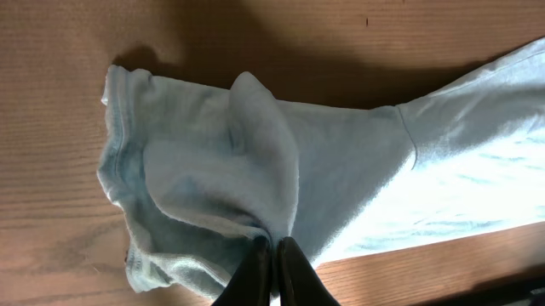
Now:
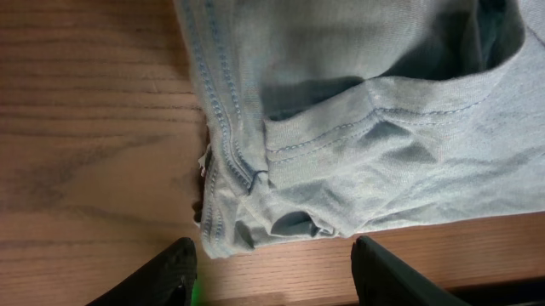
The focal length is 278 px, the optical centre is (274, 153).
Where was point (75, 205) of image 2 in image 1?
[92, 263]
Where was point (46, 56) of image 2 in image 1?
[88, 171]
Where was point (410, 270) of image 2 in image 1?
on the gripper
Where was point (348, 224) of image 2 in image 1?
hidden
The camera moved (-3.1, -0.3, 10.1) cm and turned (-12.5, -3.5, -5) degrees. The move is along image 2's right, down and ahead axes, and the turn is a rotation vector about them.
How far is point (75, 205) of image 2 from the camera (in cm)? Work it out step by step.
Same point in image 1: (92, 263)
Lens distortion: small
Without the rotation = (92, 263) rotated by (12.5, 3.5, 5) degrees = (118, 181)
Shift in x = 118 - 75 = 43 px
Pixels from centre = 118 - 274 = -156 px
Depth = (focal length * move right - pixels from centre * move ahead) / shift = (278 * (-3.1) - (-156) * 10.1) / 43 = (-861.8 - (-1575.6)) / 43 = 713.8 / 43 = 16.6 cm
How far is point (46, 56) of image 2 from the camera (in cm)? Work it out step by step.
Same point in image 1: (88, 171)
Lens distortion: small
Without the rotation = (88, 171) rotated by (12.5, 3.5, 5) degrees = (111, 95)
Shift in x = 111 - 46 = 65 px
Pixels from centre = 111 - 274 = -163 px
Depth = (focal length * move right - pixels from centre * move ahead) / shift = (278 * (-3.1) - (-163) * 10.1) / 65 = (-861.8 - (-1646.3)) / 65 = 784.5 / 65 = 12.1 cm
